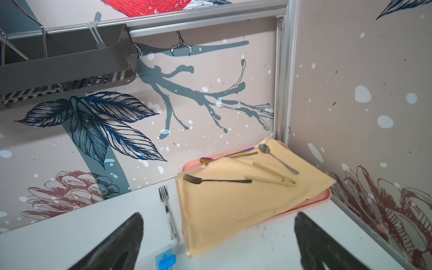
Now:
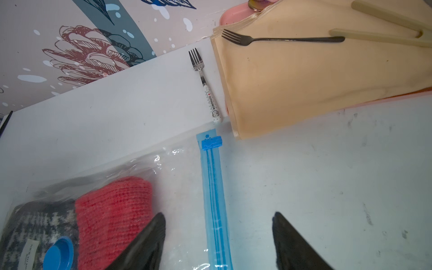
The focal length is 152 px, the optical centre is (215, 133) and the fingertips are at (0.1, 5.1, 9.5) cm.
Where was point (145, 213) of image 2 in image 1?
out of view
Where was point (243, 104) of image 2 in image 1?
[194, 226]
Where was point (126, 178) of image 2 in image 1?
out of view
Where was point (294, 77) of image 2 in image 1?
[227, 204]
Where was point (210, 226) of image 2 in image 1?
out of view
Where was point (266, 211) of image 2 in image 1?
out of view
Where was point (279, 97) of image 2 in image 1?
[218, 219]
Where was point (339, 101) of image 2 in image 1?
[251, 219]
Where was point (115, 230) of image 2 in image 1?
out of view
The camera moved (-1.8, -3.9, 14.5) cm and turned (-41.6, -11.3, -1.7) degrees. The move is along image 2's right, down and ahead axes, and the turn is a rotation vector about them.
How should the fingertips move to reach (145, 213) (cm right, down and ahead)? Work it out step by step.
Match in image 1: out of view, so can't triangulate
Estimated depth ≈ 22.1 cm
Right of the camera ≈ -10.2 cm
Down from the camera ≈ 10.9 cm
Offset = (right, down, depth) - fingertips = (-10.2, 10.9, 22.1) - (0.1, 5.1, 9.5) = (-10.3, 5.8, 12.6) cm
Would the fingertips close on that exact spot? no
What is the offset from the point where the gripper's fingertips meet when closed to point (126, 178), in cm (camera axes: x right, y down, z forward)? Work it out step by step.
Match in image 1: out of view, so can't triangulate
Estimated depth ≈ 24.1 cm
Right of the camera ≈ -14.2 cm
Down from the camera ≈ 6.6 cm
Offset = (right, down, depth) - fingertips = (-14.2, 6.6, 24.1) - (0.1, 5.1, 9.5) = (-14.3, 1.5, 14.6) cm
Would the fingertips close on that exact spot? no
